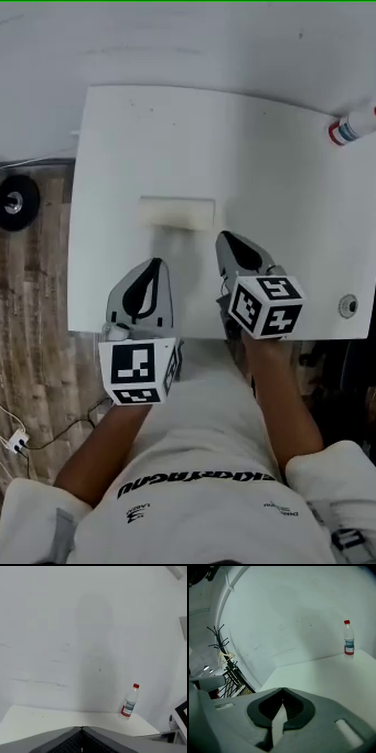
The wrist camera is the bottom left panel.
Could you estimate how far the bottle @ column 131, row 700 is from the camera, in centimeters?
Maybe 54.8 cm.
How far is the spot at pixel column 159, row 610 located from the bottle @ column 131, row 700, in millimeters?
Best guess: 715 mm.
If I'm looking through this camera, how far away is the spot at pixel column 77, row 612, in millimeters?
I'd estimate 516 mm.
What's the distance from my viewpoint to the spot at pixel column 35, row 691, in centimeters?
Roughly 46.2 cm.
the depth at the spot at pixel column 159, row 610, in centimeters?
I'd say 73.6 cm.
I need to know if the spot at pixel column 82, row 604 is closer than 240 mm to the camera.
No.
